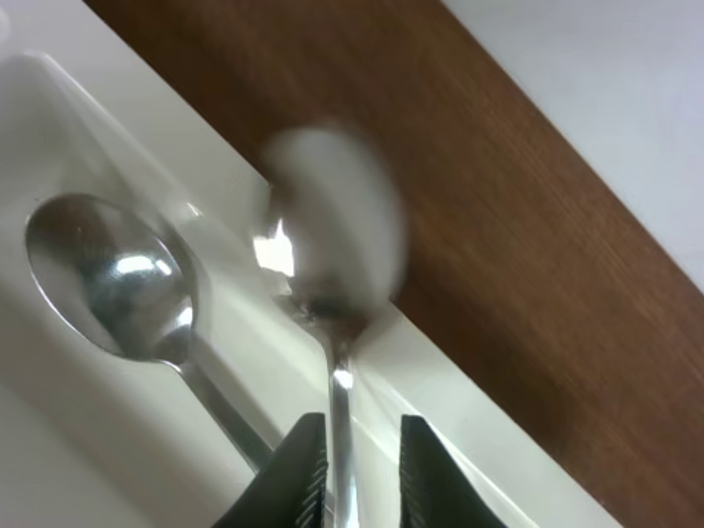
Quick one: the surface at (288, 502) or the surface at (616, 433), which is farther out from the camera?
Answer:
the surface at (616, 433)
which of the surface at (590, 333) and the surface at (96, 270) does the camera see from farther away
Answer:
the surface at (590, 333)
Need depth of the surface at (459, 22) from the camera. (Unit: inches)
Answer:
roughly 9.5 inches
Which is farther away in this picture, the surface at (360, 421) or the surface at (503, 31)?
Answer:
the surface at (503, 31)
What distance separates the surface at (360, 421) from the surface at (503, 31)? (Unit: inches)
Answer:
roughly 7.8 inches
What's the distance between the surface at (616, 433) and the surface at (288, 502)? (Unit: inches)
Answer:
roughly 7.8 inches
